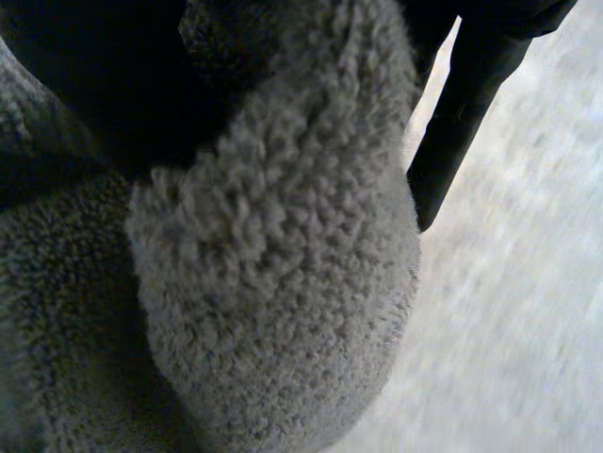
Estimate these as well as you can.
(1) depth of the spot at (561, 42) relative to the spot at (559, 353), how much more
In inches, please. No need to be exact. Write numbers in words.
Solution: six inches
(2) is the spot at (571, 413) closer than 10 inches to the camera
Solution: no
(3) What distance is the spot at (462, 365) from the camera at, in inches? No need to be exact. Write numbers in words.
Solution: twenty inches
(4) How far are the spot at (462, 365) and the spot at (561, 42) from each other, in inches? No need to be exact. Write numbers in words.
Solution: twenty-five inches
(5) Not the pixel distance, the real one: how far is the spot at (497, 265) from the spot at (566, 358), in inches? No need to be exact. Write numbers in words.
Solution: seven inches
